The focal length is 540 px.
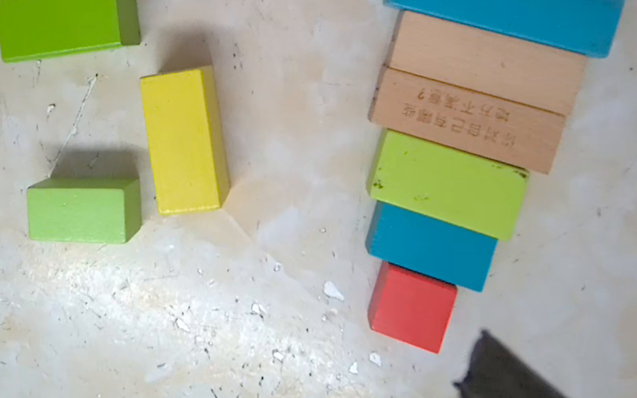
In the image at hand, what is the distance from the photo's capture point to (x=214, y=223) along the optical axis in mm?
274

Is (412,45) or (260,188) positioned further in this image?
(260,188)

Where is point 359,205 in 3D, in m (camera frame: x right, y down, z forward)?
(0.017, 0.001, 0.272)

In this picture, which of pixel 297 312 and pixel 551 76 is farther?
pixel 297 312

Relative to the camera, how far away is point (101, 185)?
24.8cm

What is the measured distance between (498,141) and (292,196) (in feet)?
0.306

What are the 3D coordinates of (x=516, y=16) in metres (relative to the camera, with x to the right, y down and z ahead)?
(0.081, -0.073, 0.238)

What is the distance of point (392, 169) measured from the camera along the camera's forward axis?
0.253m

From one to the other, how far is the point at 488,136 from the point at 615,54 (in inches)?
2.56

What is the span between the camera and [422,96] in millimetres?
246

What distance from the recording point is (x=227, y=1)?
248mm

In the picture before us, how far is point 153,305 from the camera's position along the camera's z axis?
28.4 cm

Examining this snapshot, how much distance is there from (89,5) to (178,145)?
0.237ft

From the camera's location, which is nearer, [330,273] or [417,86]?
[417,86]

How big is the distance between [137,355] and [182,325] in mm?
30

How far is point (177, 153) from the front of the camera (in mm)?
236

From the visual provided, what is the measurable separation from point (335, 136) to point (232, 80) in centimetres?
5.6

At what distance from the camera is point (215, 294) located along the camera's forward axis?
282mm

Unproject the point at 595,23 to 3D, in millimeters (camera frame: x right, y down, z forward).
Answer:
(111, -69, 240)

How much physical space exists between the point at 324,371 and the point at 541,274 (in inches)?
4.28

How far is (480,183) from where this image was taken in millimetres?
255
